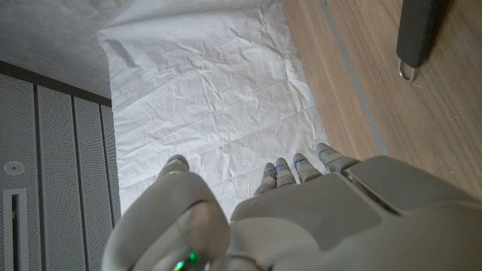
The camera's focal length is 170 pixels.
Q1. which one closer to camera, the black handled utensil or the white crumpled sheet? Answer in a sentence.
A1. That would be the black handled utensil.

